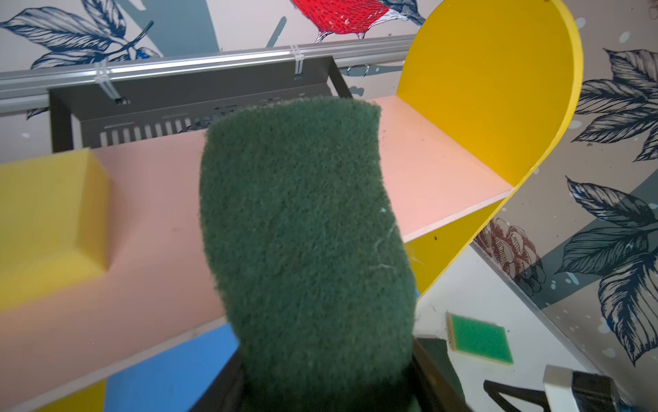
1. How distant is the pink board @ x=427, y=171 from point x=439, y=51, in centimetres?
13.8 centimetres
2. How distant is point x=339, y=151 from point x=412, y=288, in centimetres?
4.2 centimetres
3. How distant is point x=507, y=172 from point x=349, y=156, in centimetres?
24.2 centimetres
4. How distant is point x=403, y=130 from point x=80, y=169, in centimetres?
30.5 centimetres
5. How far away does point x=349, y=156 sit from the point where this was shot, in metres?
0.068 metres
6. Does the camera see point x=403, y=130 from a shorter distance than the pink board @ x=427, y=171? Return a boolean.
False
